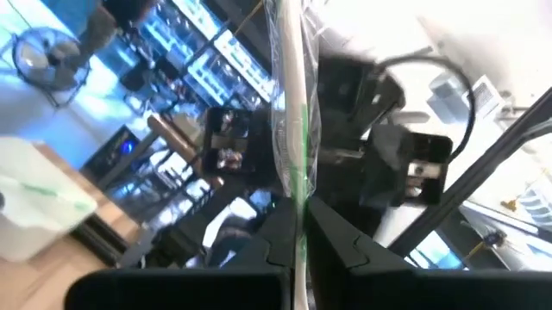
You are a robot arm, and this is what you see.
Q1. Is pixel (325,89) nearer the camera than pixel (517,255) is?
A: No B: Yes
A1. B

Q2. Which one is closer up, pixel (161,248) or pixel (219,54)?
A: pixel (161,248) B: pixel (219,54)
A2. A

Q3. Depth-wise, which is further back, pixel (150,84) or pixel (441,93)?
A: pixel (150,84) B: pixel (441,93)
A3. A

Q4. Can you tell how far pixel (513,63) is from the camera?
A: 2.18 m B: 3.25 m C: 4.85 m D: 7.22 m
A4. A

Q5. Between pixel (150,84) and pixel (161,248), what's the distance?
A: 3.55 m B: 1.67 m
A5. A

